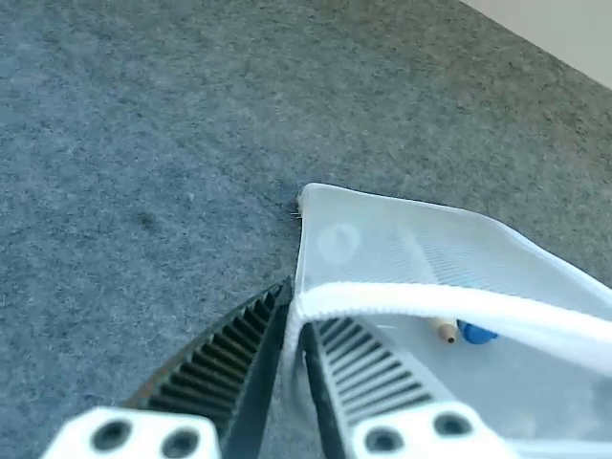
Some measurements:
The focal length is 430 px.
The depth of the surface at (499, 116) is 0.362 metres.
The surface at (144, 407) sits 0.083 metres from the camera.
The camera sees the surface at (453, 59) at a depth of 0.381 metres.
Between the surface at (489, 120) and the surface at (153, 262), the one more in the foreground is the surface at (153, 262).
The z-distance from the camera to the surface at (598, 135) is 0.369 metres.
